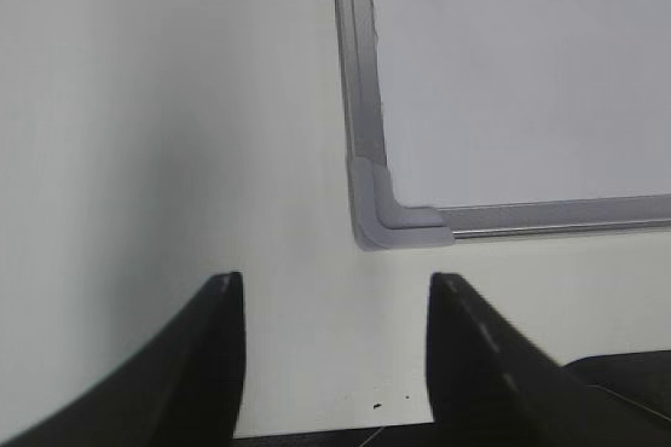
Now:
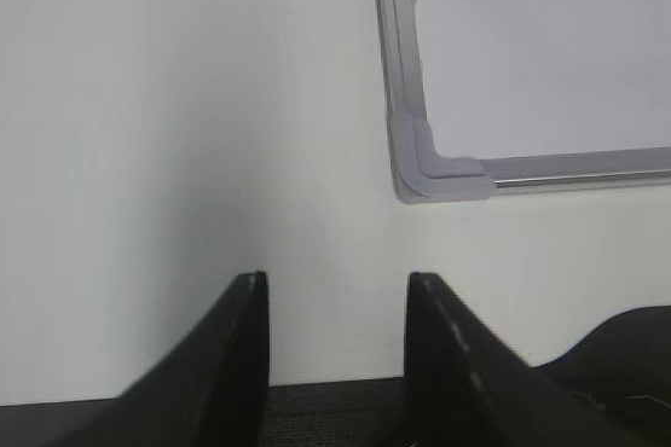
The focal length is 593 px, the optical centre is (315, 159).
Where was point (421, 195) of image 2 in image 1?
[380, 246]
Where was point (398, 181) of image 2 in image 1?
[357, 229]
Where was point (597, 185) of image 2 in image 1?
[555, 235]
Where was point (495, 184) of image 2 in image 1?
[453, 235]
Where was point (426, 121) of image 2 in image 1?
[386, 167]
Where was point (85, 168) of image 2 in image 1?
[28, 213]
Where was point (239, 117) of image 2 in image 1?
[194, 159]
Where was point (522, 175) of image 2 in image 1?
[482, 225]
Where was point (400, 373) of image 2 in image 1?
[356, 428]
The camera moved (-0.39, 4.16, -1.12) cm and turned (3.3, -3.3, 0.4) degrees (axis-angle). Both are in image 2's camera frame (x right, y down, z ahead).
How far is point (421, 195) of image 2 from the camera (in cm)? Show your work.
In image 1: (380, 246)
Lens distortion: small
Corrected for the turn = (380, 246) rotated by (-3.3, 3.3, -0.4) degrees = (416, 282)
Shift in y = 282 - 195 = 87 px
Pixels from centre = 282 - 159 = 123 px
Depth = (focal length · move down - pixels from centre · move ahead) / shift = (593 · 4.16 - 123 · (-1.12)) / 87 = (2466.88 - (-137.76)) / 87 = 2604.64 / 87 = 29.9 cm
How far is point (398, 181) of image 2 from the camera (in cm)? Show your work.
In image 1: (357, 229)
Lens distortion: small
Corrected for the turn = (357, 229) rotated by (-3.3, 3.3, -0.4) degrees = (393, 264)
Shift in y = 264 - 181 = 83 px
Pixels from centre = 264 - 159 = 105 px
Depth = (focal length · move down - pixels from centre · move ahead) / shift = (593 · 4.16 - 105 · (-1.12)) / 83 = (2466.88 - (-117.6)) / 83 = 2584.48 / 83 = 31.1 cm
